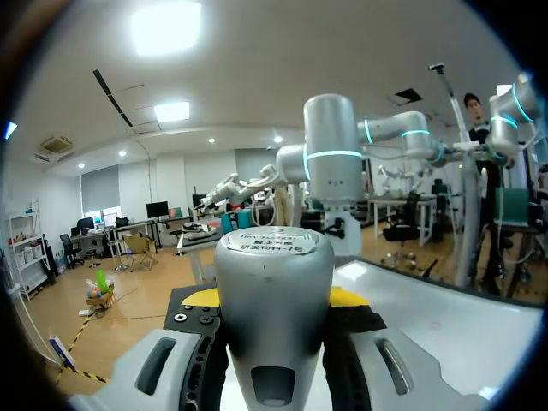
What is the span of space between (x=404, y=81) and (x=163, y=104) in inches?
147.99

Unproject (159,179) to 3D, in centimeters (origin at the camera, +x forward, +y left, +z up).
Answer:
(405.2, 318.1, 87.5)

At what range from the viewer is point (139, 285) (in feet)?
6.310

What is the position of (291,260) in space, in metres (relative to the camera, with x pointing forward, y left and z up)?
(0.063, -0.005, -0.017)

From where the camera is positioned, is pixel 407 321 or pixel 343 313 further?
pixel 407 321

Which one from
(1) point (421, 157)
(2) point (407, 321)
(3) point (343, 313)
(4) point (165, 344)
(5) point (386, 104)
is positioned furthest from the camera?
(5) point (386, 104)

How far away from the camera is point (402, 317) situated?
267 millimetres

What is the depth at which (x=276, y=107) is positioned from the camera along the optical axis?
299.6cm

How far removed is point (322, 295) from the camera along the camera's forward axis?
0.225 ft

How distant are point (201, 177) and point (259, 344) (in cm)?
502.3

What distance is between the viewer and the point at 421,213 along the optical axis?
2.282m

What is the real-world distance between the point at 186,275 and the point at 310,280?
9.653 ft

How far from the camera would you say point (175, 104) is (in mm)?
2125

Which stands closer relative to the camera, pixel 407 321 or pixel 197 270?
pixel 407 321

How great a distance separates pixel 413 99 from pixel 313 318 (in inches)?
155.68

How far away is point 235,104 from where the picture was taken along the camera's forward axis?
8.758 feet

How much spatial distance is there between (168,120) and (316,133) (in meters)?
3.361

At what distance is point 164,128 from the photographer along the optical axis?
279.6 cm

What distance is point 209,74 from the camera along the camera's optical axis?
1687 mm

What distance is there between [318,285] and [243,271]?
2.9 cm

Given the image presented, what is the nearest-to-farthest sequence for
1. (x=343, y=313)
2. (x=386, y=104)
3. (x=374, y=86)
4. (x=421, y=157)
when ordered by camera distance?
(x=343, y=313) < (x=421, y=157) < (x=374, y=86) < (x=386, y=104)

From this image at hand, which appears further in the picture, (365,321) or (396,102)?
(396,102)

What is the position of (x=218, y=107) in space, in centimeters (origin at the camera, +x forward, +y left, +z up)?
(266.8, 104.4, 182.8)
